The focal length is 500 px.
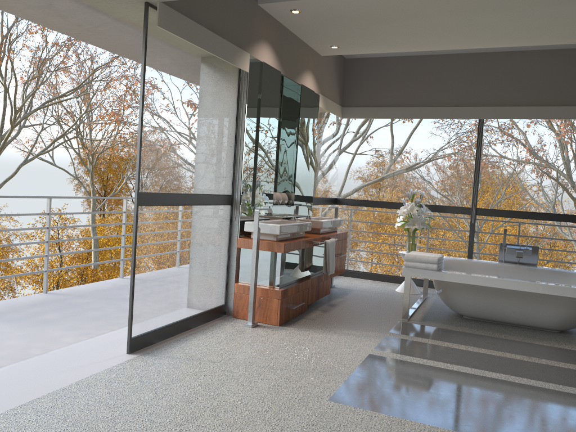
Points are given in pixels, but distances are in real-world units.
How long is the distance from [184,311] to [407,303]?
10.1ft

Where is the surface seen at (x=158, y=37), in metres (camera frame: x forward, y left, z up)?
(7.26, 1.88, 2.53)

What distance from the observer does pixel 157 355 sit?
3.34 m

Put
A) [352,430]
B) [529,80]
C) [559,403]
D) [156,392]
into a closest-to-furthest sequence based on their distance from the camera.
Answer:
[352,430]
[156,392]
[559,403]
[529,80]

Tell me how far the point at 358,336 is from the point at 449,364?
787mm

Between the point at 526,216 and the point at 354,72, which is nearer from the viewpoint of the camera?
the point at 526,216

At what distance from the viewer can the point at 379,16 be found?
452cm

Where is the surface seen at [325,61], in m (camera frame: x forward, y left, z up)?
(6.11, -0.46, 1.84)

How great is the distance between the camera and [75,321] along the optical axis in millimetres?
3987

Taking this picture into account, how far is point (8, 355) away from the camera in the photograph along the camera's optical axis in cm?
316

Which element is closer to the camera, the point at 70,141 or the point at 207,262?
the point at 207,262

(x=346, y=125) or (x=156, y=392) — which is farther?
(x=346, y=125)

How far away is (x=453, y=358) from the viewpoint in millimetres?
3677

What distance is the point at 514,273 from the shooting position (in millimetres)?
5350

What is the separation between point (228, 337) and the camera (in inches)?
151

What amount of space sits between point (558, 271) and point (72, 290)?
16.4 ft

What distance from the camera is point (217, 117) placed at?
7.25 m

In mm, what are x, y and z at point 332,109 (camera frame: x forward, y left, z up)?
(6452, -571, 1314)

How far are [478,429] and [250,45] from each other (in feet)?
11.1

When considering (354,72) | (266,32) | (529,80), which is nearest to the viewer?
(266,32)

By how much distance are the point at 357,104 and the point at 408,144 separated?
2.11 metres

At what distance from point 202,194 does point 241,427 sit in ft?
6.62

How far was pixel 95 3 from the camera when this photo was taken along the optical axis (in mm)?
3306
